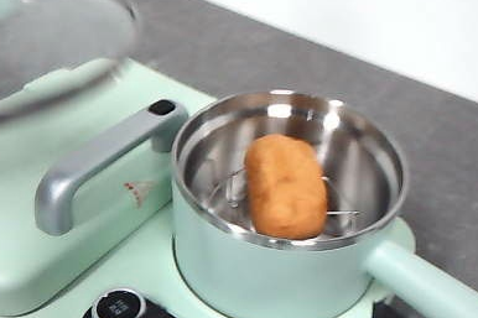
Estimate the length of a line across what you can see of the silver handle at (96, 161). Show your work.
Real span ≈ 12.8 cm
Edges: (36, 220), (163, 99)
Span in pixels = √((163 - 36)² + (220 - 99)²) = 175 px
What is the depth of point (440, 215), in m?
0.552
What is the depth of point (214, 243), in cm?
33.9
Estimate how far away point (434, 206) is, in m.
0.563
